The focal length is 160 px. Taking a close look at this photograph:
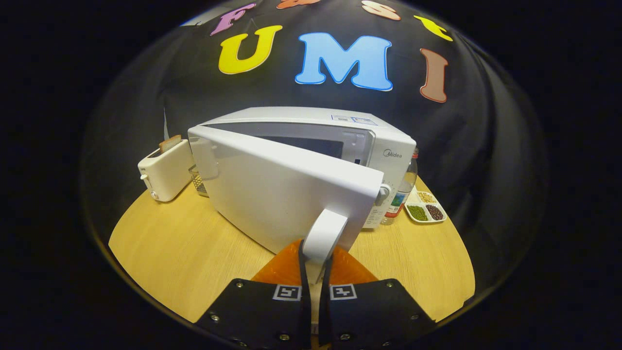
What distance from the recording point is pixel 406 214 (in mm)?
380

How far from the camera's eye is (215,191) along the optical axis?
10.11 inches

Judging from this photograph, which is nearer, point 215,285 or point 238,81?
point 215,285

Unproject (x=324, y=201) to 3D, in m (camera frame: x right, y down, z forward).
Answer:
(0.008, 0.018, 0.122)

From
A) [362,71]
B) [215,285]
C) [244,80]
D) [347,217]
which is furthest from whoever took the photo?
[244,80]

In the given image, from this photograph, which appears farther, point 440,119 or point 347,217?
point 440,119

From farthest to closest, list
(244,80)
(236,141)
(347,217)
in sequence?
(244,80), (236,141), (347,217)

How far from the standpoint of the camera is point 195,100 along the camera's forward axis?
1.760 ft

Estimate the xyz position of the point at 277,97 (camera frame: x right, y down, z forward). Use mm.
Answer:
(-148, -375, 533)

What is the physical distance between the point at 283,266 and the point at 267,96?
0.65 meters

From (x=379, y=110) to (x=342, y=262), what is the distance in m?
0.59

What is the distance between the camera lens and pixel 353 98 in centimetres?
49.5

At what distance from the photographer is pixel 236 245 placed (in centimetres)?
28.8

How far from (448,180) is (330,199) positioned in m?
0.77

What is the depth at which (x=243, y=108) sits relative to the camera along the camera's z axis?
0.57 meters

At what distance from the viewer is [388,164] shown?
0.724 feet

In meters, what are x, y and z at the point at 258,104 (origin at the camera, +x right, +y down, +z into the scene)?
(-0.230, -0.362, 0.553)

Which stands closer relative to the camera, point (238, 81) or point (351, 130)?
point (351, 130)

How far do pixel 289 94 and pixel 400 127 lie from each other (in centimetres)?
45.2

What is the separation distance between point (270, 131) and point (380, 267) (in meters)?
0.34

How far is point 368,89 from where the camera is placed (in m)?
0.46

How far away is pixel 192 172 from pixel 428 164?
89.4 centimetres

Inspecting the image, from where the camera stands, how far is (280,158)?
12.5cm
